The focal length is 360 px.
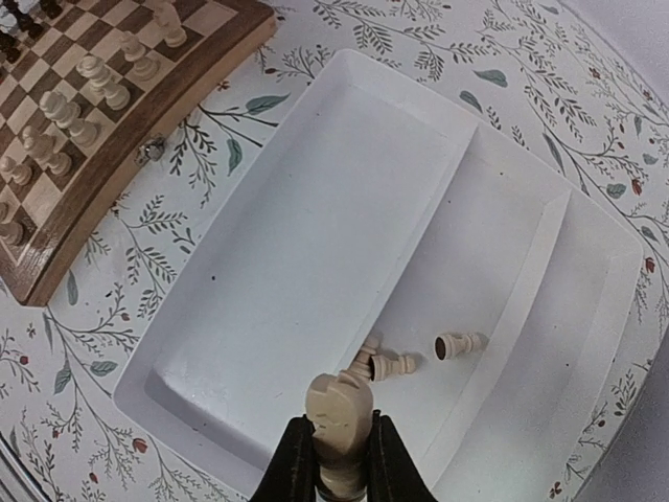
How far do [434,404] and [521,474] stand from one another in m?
0.093

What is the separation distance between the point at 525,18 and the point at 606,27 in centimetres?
14.6

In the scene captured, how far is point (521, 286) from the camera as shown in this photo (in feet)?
0.694

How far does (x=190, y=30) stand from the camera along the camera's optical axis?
0.222 metres

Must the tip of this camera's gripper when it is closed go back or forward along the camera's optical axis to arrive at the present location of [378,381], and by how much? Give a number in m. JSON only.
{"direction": "forward", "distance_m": 0.111}

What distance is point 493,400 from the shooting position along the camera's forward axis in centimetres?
20.5

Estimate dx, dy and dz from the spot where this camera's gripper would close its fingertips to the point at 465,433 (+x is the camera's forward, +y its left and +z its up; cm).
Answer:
(7.9, -7.1, -5.1)

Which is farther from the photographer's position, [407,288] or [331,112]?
[331,112]

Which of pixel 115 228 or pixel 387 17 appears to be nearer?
pixel 115 228

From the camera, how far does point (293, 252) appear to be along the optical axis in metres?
0.218

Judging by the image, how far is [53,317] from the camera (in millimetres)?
200

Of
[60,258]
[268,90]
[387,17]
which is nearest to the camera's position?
[60,258]

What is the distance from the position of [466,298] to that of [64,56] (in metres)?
0.374

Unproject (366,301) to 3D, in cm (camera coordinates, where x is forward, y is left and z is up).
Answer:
(21.4, -1.8, -3.2)

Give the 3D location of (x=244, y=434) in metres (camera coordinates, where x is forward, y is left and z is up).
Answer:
(0.195, 0.057, -0.115)

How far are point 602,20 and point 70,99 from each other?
1.853 feet

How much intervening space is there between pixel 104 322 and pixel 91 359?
2.9 cm

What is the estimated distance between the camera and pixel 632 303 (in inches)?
8.91

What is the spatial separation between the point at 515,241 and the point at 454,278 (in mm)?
55

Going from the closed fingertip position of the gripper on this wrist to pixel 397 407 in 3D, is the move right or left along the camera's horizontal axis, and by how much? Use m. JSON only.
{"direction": "right", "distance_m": 0.036}

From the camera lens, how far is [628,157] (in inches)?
10.00

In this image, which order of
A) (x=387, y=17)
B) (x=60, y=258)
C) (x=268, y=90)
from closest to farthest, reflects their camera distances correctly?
(x=60, y=258), (x=268, y=90), (x=387, y=17)

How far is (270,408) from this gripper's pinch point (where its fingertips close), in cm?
12.2

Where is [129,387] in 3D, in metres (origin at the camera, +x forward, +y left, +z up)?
(0.175, 0.122, -0.082)

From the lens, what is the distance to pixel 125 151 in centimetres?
20.1

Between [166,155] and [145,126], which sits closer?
[145,126]

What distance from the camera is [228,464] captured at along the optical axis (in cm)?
17.6
